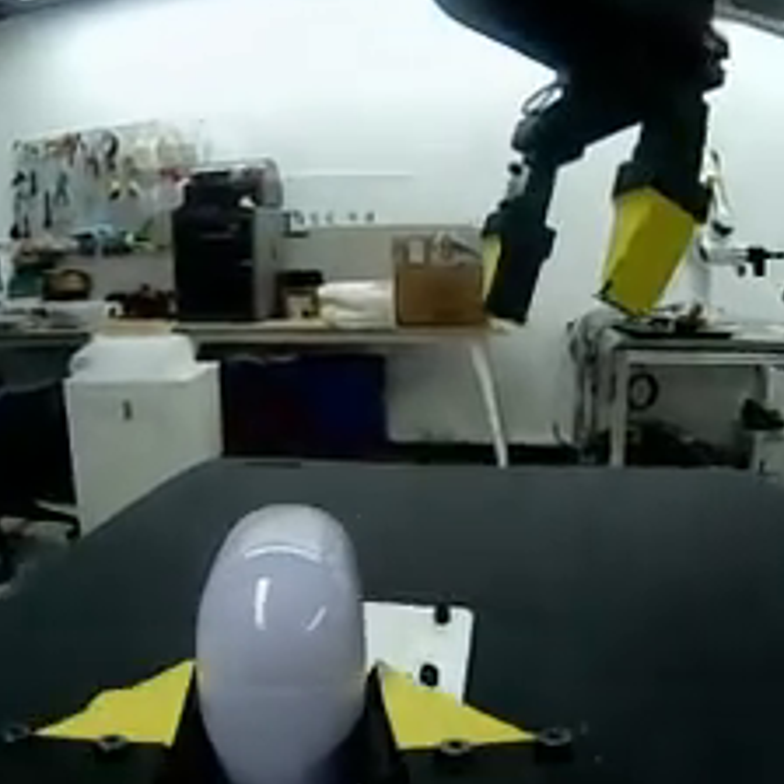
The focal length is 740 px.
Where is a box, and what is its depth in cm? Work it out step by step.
Position in the image: (435, 264)
Endpoints: (439, 236), (439, 323)
Apparent size = 323 - 236 = 87 px
Actual size: about 31.5 cm
Distance from the camera = focal length * actual size / apparent size = 740 * 31.5 / 87 = 267.9 cm
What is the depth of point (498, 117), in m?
2.982
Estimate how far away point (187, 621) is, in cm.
49.2
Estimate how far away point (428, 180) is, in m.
3.107
